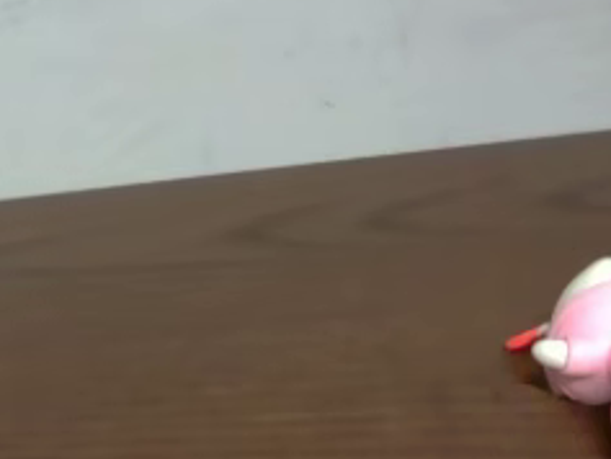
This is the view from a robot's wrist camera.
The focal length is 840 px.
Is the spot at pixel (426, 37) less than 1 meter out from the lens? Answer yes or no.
Yes
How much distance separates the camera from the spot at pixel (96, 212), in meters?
0.59 meters
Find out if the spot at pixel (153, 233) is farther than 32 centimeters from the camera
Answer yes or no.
Yes
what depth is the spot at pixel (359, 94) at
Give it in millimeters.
598 millimeters
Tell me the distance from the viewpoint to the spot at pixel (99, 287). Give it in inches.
20 inches
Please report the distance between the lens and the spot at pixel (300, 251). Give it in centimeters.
51 centimeters
